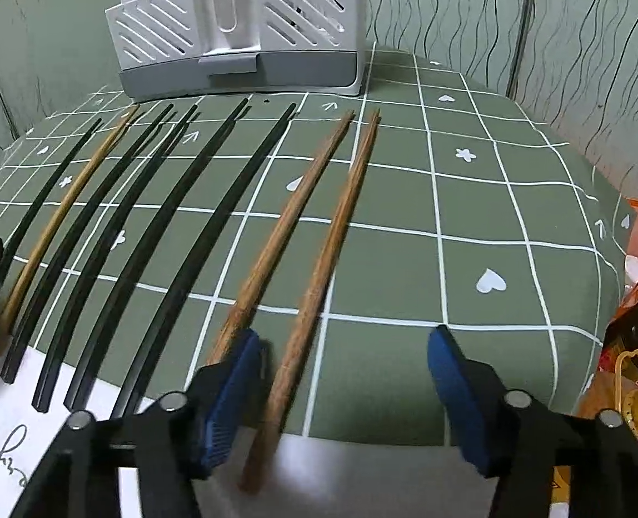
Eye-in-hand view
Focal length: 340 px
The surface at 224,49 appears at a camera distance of 25 cm.
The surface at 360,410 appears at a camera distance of 11 cm.
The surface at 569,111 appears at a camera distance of 44 cm.
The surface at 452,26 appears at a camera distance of 45 cm.
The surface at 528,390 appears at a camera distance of 11 cm.
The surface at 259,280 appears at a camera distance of 15 cm.
